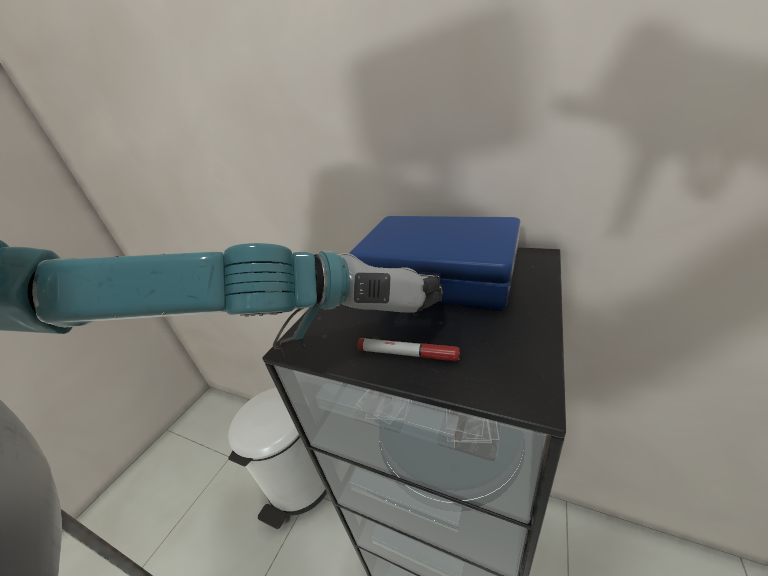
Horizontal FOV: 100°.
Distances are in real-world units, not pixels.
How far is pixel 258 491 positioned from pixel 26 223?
1.167 metres

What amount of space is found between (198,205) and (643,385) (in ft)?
3.946

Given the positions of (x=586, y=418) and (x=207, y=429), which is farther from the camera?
(x=207, y=429)

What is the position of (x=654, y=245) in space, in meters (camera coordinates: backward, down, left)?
(-0.541, -0.071, -0.451)

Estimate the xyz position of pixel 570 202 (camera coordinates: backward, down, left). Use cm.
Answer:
(-55.5, -14.6, -31.9)

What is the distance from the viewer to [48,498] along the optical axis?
0.156m

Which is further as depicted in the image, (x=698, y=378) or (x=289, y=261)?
(x=698, y=378)

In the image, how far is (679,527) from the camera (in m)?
0.886

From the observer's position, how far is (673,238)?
0.525m

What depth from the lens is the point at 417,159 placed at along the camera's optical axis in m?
0.617

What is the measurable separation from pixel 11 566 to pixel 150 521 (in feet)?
4.720

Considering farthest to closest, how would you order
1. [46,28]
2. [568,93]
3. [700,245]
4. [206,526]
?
[206,526]
[46,28]
[700,245]
[568,93]

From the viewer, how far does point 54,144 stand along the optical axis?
3.439 feet

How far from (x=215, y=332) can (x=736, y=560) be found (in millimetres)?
1766

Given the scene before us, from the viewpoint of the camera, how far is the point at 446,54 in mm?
509

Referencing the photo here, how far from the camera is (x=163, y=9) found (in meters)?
0.651

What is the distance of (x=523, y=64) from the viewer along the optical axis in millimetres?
479

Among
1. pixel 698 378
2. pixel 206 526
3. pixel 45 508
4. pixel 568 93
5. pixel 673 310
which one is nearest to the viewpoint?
pixel 45 508

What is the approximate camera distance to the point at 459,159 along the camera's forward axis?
58.7cm

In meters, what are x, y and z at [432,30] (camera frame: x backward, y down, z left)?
(-0.499, -0.397, -0.075)

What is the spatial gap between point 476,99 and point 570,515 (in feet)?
3.863

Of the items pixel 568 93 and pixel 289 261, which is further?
pixel 568 93

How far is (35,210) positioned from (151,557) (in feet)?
3.871
